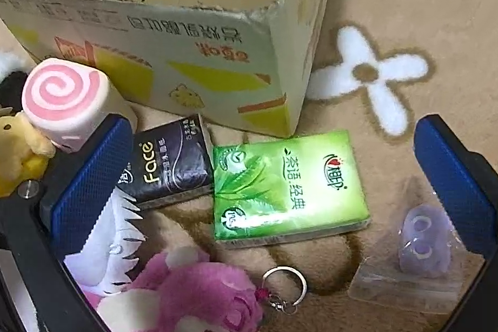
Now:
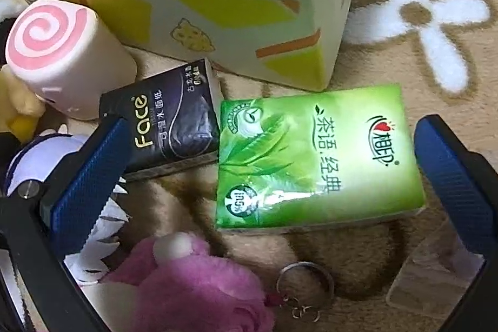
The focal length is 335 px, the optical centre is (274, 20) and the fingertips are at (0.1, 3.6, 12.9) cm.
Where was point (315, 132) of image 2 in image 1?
[285, 167]
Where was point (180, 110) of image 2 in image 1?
[181, 154]
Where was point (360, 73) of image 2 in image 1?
[318, 122]
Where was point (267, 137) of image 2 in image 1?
[249, 172]
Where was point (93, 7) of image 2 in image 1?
[102, 70]
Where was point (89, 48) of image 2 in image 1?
[102, 106]
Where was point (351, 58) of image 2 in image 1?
[312, 110]
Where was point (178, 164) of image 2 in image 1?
[179, 195]
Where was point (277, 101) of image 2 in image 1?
[255, 146]
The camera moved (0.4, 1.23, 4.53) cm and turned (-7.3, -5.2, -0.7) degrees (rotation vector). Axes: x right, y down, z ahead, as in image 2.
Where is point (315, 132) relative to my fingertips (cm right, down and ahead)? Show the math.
Same point in image 1: (285, 167)
Lens distortion: too large to triangulate
Depth by eye ≈ 11.4 cm
Right of the camera ≈ 1.5 cm
Down from the camera ≈ 4.0 cm
Offset = (right, down, depth) - fingertips = (1.5, 4.0, 11.4) - (0.1, 3.6, 12.9) = (1.4, 0.4, -1.5) cm
Between the fingers? yes
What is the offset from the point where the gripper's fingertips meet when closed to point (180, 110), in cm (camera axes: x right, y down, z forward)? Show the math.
Same point in image 1: (181, 154)
Lens distortion: too large to triangulate
Depth by eye ≈ 14.0 cm
Right of the camera ≈ -4.2 cm
Down from the camera ≈ 4.0 cm
Offset = (right, down, depth) - fingertips = (-4.2, 4.0, 14.0) - (0.1, 3.6, 12.9) = (-4.3, 0.4, 1.1) cm
Between the fingers? maybe
